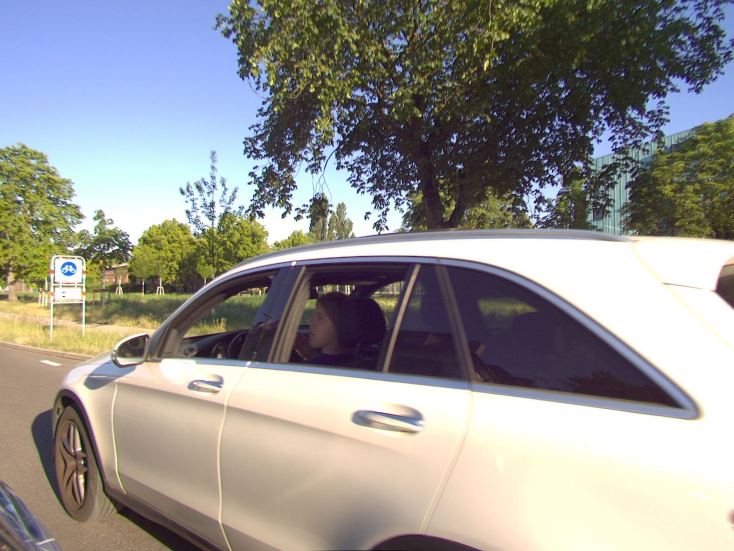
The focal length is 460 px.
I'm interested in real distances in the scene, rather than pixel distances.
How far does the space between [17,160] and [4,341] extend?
1219 inches

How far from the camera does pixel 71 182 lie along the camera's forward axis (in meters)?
38.3

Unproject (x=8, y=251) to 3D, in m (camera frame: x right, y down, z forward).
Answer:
(-26.05, -1.68, 33.51)

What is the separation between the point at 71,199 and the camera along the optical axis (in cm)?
3719

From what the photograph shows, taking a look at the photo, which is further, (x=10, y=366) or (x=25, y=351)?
(x=25, y=351)

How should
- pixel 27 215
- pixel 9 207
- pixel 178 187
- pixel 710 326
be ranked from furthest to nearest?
pixel 27 215
pixel 9 207
pixel 178 187
pixel 710 326

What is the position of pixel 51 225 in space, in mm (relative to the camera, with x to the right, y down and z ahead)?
(-24142, -3722, 35175)

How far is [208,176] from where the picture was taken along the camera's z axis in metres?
16.3

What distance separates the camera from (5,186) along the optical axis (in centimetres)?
3465

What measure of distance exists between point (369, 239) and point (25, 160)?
1696 inches

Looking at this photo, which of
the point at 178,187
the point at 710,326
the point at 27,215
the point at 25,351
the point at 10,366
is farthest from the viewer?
the point at 27,215

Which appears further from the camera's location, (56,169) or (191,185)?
(56,169)

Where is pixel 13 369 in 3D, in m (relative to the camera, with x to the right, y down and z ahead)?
(-6.19, 1.59, 8.08)

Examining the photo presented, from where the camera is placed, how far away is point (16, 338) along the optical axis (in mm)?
11738

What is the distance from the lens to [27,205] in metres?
35.6

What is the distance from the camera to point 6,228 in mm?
36328

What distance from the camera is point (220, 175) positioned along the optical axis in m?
16.7

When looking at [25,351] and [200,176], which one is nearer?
[25,351]

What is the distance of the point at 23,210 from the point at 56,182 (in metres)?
3.19

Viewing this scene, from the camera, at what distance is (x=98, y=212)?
79.4 feet

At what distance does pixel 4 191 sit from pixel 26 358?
32042mm

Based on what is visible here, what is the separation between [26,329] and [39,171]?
29.7 m

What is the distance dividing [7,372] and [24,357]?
2.02 meters
